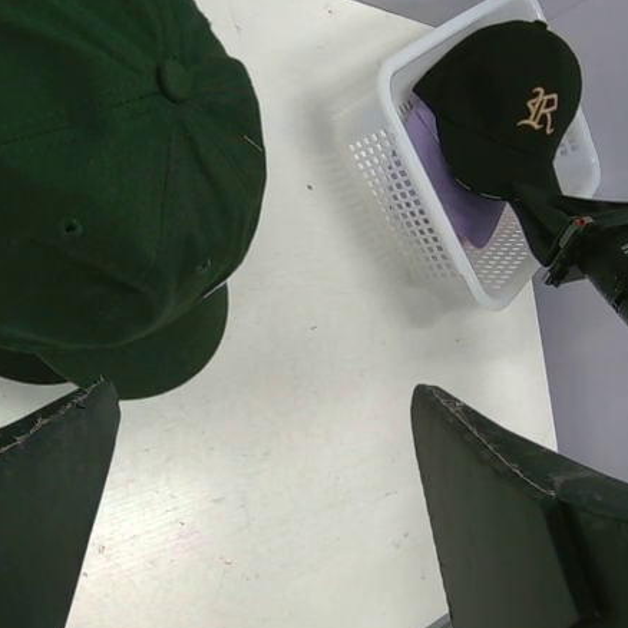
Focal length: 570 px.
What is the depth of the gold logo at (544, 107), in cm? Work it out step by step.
True size ≈ 3.7 cm
Opposite edges: (535, 128), (550, 94)
Size in pixels = √((550 − 535)² + (128 − 94)²) = 37 px
Depth = focal length × true size ÷ size in pixels = 570 × 3.7 ÷ 37 = 57.0 cm
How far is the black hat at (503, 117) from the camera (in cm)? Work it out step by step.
True size ≈ 16.1 cm
Opposite edges: (442, 145), (581, 83)
Size in pixels = √((581 − 442)² + (145 − 83)²) = 152 px
Depth = focal length × true size ÷ size in pixels = 570 × 16.1 ÷ 152 = 60.4 cm
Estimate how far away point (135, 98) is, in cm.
19.9
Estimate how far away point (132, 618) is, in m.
0.423
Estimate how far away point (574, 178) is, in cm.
70.6
